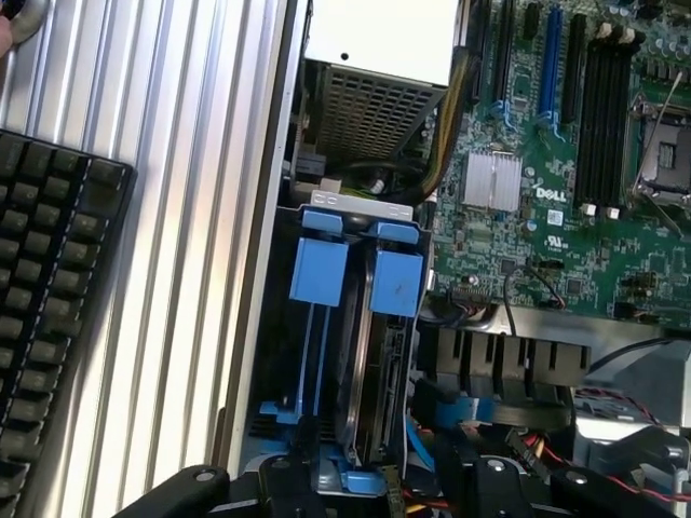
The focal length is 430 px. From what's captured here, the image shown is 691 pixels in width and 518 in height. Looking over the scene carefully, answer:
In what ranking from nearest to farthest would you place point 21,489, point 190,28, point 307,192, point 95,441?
point 307,192
point 21,489
point 95,441
point 190,28

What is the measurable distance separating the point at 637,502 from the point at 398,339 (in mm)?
102

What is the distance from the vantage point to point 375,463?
0.584 ft

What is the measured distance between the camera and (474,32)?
0.333 m

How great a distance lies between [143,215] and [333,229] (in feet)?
0.687

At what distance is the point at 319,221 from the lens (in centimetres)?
17.3

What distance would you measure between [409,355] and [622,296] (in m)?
0.248

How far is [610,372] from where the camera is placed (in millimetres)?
314

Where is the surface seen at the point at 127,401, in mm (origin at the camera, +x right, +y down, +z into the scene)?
(-162, 103, 314)

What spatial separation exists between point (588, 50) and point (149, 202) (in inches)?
14.72

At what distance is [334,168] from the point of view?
0.239 metres

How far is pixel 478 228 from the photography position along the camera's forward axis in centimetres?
32.8

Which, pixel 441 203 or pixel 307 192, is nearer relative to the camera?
pixel 307 192

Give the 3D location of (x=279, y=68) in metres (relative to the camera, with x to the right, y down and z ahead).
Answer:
(-0.026, -0.077, 0.166)

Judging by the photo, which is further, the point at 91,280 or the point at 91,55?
the point at 91,55

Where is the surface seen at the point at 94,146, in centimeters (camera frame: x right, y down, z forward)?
(-18.8, -8.9, 31.7)

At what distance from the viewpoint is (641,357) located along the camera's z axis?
289mm

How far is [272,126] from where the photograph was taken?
0.164 metres

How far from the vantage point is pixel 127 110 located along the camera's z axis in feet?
1.056

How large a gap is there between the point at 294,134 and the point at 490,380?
0.175 metres

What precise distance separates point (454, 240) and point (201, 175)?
0.201m

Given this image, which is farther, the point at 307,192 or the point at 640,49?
the point at 640,49

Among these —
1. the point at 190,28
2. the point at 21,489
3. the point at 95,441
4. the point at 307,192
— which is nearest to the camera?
the point at 307,192
